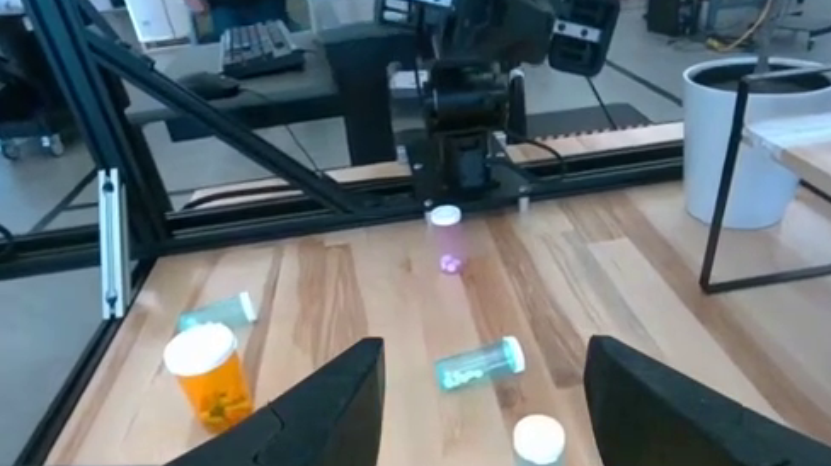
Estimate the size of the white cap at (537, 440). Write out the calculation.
Actual size: about 2.6 cm
Opposite edges: (513, 440), (564, 440)
Size in pixels = 564 - 513 = 51 px
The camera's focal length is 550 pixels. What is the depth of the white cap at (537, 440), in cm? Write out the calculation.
Depth = focal length * actual size / size in pixels = 550 * 2.6 / 51 = 28.0 cm
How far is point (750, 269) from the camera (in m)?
0.493
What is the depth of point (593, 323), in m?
0.452
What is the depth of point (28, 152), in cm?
363.0
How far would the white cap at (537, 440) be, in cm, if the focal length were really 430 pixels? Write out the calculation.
Depth = focal length * actual size / size in pixels = 430 * 2.6 / 51 = 21.9 cm
